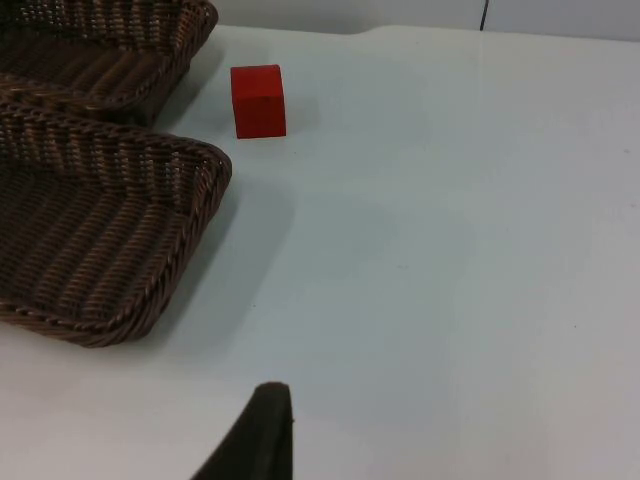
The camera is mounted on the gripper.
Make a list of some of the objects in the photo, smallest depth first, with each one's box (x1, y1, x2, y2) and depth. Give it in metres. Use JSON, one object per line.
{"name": "brown wicker basket", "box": [0, 101, 231, 347], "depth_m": 0.508}
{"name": "red cube", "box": [231, 65, 286, 139], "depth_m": 0.566}
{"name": "brown wicker basket", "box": [0, 0, 218, 126], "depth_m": 0.657}

